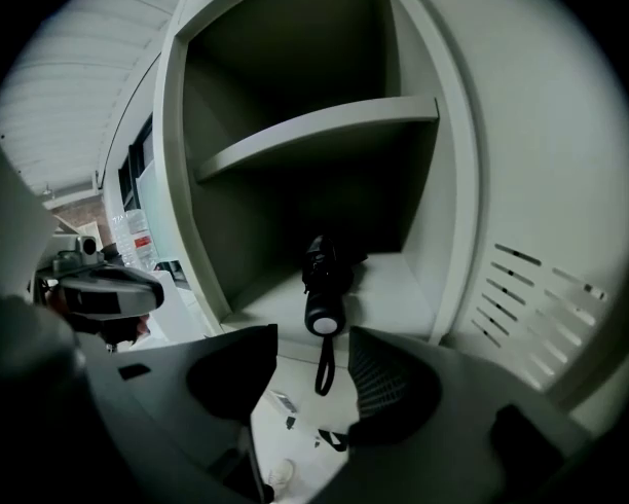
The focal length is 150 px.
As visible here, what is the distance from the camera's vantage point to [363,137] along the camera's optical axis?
0.511 feet

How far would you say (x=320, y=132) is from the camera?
0.12 metres

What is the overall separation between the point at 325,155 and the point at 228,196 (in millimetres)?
178

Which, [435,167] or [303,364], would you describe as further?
[303,364]

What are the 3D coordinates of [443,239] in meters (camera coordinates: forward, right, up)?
(0.123, 0.123, 0.012)

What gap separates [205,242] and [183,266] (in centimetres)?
4.8

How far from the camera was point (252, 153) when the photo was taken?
141mm

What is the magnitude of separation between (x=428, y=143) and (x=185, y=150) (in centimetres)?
29.4

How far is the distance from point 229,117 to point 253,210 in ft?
0.62

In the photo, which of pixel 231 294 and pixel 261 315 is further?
pixel 231 294

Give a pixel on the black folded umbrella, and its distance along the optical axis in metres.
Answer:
(322, 281), 0.181 metres

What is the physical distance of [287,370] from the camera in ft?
0.56

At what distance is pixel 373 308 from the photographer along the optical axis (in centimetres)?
17.5

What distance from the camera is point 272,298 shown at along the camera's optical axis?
0.735 feet

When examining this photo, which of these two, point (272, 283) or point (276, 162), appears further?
point (272, 283)

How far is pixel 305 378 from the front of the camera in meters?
0.17

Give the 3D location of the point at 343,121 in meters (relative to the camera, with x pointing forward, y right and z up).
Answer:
(0.108, 0.026, 0.111)

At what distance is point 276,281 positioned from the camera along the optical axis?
275 mm

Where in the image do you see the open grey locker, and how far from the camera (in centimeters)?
(423,286), 17.6 centimeters
